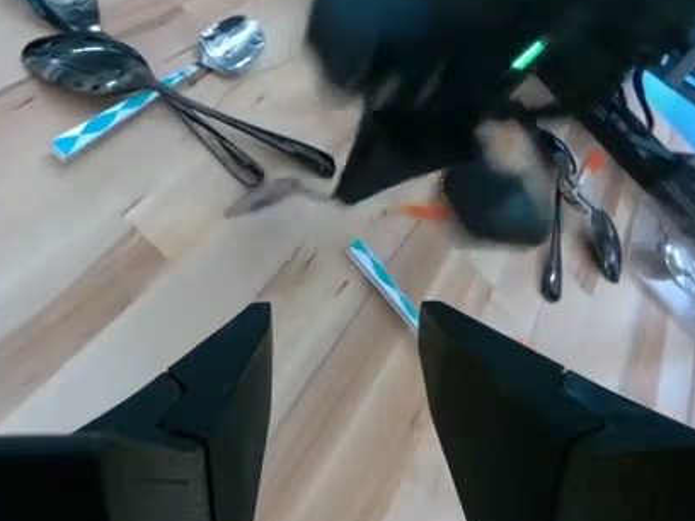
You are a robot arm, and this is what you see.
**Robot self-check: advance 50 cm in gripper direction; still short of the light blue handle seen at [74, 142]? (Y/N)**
N.

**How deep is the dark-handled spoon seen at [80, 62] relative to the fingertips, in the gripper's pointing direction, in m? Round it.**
0.23 m.

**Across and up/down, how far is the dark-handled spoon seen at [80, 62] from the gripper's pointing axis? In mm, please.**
Left: 134 mm, up: 40 mm.

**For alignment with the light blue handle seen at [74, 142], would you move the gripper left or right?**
Left.

